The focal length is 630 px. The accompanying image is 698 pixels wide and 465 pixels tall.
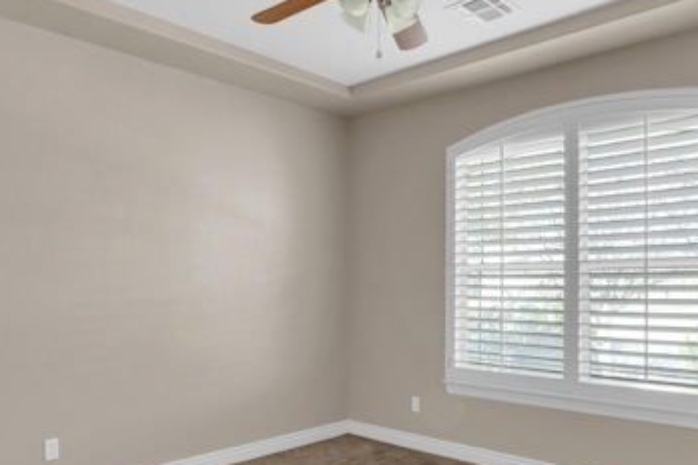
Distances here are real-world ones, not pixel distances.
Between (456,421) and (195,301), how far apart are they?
1969mm

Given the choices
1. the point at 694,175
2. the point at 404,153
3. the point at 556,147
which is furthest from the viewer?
the point at 404,153

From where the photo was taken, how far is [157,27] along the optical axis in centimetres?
357

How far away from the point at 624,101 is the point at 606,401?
170 cm

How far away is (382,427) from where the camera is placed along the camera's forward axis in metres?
4.74

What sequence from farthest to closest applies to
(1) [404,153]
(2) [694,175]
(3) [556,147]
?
(1) [404,153] > (3) [556,147] > (2) [694,175]

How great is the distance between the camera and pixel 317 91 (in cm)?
457

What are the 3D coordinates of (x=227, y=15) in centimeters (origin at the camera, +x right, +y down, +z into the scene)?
(-64, -113, 352)

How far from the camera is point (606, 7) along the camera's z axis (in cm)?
334

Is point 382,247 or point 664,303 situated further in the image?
point 382,247

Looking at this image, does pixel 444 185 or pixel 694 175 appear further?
pixel 444 185

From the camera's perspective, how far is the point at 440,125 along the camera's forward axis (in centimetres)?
459

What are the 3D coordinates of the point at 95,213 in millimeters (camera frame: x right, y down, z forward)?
(-1444, -93, 3665)

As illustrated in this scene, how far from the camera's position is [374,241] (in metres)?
4.96

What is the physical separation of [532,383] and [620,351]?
0.63m

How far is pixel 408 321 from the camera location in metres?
4.65

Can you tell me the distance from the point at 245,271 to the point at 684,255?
2.74m

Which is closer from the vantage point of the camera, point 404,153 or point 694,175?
point 694,175

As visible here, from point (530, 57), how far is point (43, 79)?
8.92ft

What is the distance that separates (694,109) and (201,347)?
319 centimetres

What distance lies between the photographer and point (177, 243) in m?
4.03

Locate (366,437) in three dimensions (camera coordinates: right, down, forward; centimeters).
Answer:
(14, 163, 481)

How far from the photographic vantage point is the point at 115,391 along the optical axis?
12.0 feet
